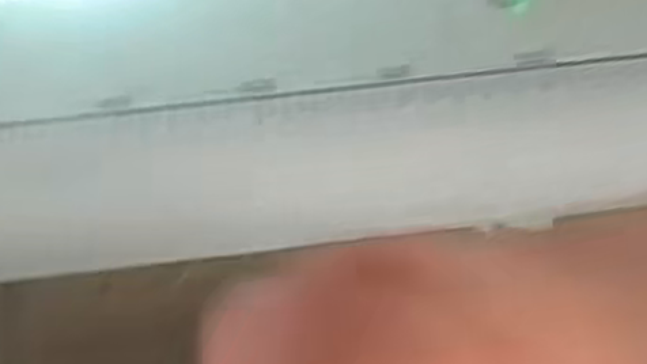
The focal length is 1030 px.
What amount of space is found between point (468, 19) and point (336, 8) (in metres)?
0.049

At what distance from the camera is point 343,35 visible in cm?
37.7

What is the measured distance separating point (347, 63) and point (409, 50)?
2.3 cm

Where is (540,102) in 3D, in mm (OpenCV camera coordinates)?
(74, -28, 358)

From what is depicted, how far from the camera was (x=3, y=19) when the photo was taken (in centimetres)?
38.1

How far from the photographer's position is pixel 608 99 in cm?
36.1

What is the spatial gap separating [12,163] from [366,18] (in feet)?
0.455

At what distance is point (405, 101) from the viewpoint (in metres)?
0.357

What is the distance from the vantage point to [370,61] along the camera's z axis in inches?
14.48

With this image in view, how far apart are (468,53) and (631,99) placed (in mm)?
58

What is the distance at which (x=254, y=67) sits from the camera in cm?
36.7

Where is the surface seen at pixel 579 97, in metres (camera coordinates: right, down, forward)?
(0.088, -0.029, 0.359)

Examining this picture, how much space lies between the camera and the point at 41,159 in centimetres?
35.0

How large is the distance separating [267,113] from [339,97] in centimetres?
2.6

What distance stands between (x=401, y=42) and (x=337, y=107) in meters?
0.038

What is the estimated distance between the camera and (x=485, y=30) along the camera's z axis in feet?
1.230

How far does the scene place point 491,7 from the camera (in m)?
0.380

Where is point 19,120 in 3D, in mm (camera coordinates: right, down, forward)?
(-106, -22, 352)
